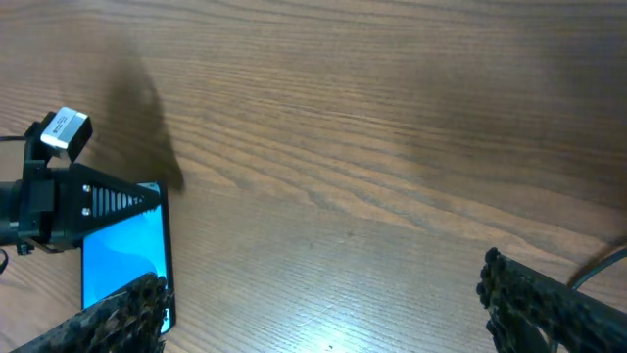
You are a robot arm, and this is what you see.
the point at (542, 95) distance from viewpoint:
10 in
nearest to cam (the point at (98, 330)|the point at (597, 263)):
the point at (98, 330)
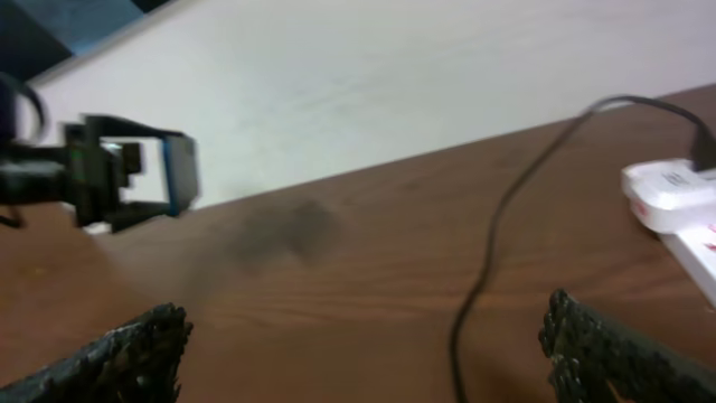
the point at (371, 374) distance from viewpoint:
12 in
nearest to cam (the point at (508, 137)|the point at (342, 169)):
the point at (508, 137)
